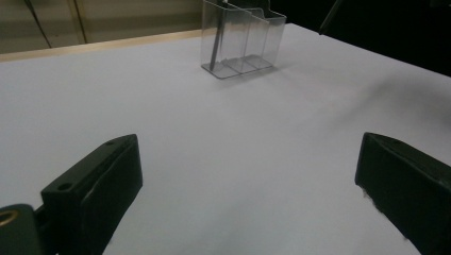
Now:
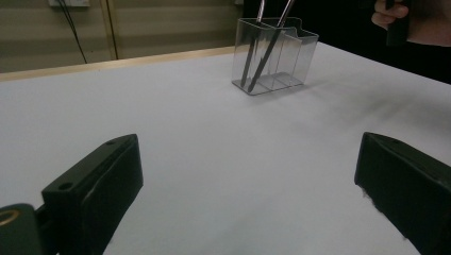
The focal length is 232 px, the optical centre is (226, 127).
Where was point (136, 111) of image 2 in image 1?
[101, 98]
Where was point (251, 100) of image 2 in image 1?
[222, 84]
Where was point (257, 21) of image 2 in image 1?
[224, 2]
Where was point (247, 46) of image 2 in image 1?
[214, 28]
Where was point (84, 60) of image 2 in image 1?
[48, 44]
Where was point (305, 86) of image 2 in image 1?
[275, 68]
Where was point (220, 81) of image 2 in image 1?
[190, 65]
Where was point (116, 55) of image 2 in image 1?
[84, 39]
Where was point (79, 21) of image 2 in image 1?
[38, 3]
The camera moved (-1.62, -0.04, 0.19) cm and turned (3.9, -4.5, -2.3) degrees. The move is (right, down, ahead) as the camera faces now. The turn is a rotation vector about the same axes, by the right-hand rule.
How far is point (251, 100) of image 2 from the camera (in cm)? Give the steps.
Match in image 1: (222, 84)
Lens distortion: small
Without the rotation = (222, 84) rotated by (-3.9, 4.5, 2.3) degrees = (242, 100)
Disparity in x = 242 − 251 = -9 px, too small to triangulate
Estimated depth ≈ 34.7 cm
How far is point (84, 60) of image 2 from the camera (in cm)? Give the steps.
Match in image 1: (48, 44)
Lens distortion: small
Without the rotation = (48, 44) rotated by (-3.9, 4.5, 2.3) degrees = (82, 59)
Disparity in x = 82 − 84 = -2 px, too small to triangulate
Estimated depth ≈ 130.1 cm
